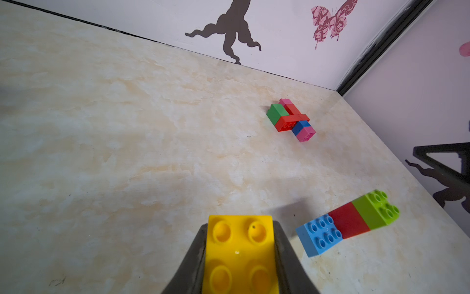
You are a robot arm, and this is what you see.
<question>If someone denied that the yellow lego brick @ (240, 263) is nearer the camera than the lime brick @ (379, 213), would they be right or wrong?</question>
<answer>wrong</answer>
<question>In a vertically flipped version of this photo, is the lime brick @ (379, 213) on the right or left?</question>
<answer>right</answer>
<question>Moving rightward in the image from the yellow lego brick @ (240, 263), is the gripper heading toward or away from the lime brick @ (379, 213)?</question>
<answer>toward</answer>
